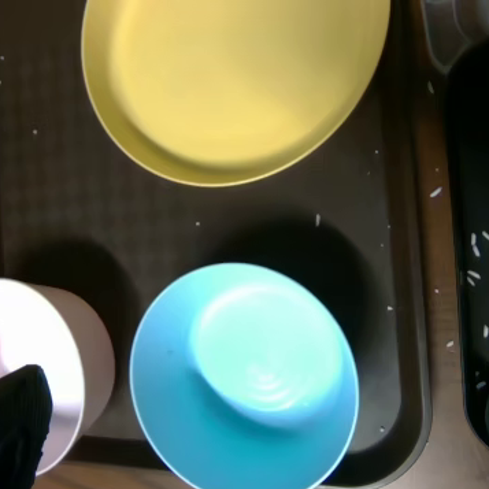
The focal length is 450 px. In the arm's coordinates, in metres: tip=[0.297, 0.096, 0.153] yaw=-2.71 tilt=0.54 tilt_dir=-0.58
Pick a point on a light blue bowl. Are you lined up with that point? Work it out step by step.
Light blue bowl: at (244, 378)
Going straight down, the gripper lands at: (340, 324)
Error right in the picture ~ -0.062 m
Error up in the picture ~ -0.042 m
Picture right, in the arm's axes = (cos(yaw), sin(yaw)) = (cos(-2.71), sin(-2.71)) = (-0.908, -0.418)
Picture up, in the arm's axes = (-sin(yaw), cos(yaw)) = (0.418, -0.908)
Move = error right * picture right + error up * picture up = -0.062 * (-0.908, -0.418) + (-0.042) * (0.418, -0.908) = (0.039, 0.064) m
Target = tip + move = (0.297, 0.096) + (0.039, 0.064) = (0.336, 0.160) m
Distance to move = sqrt(0.039**2 + 0.064**2) = 0.075 m
Lined up (within 0.02 m)? 0.075 >= 0.02, so no
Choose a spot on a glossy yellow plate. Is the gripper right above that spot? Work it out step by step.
Glossy yellow plate: at (226, 80)
Going straight down, the gripper lands at: (340, 324)
Error right in the picture ~ -0.072 m
Error up in the picture ~ 0.137 m
Picture right, in the arm's axes = (cos(yaw), sin(yaw)) = (cos(-2.71), sin(-2.71)) = (-0.908, -0.418)
Picture up, in the arm's axes = (-sin(yaw), cos(yaw)) = (0.418, -0.908)
Move = error right * picture right + error up * picture up = -0.072 * (-0.908, -0.418) + 0.137 * (0.418, -0.908) = (0.123, -0.094) m
Target = tip + move = (0.297, 0.096) + (0.123, -0.094) = (0.420, 0.002) m
Distance to move = sqrt(0.123**2 + (-0.094)**2) = 0.155 m
Lined up (within 0.02 m)? 0.155 >= 0.02, so no
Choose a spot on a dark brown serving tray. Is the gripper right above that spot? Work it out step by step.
Dark brown serving tray: at (89, 228)
Going straight down, the gripper lands at: (340, 324)
Error right in the picture ~ -0.173 m
Error up in the picture ~ 0.049 m
Picture right, in the arm's axes = (cos(yaw), sin(yaw)) = (cos(-2.71), sin(-2.71)) = (-0.908, -0.418)
Picture up, in the arm's axes = (-sin(yaw), cos(yaw)) = (0.418, -0.908)
Move = error right * picture right + error up * picture up = -0.173 * (-0.908, -0.418) + 0.049 * (0.418, -0.908) = (0.178, 0.028) m
Target = tip + move = (0.297, 0.096) + (0.178, 0.028) = (0.475, 0.124) m
Distance to move = sqrt(0.178**2 + 0.028**2) = 0.180 m
Lined up (within 0.02 m)? 0.180 >= 0.02, so no
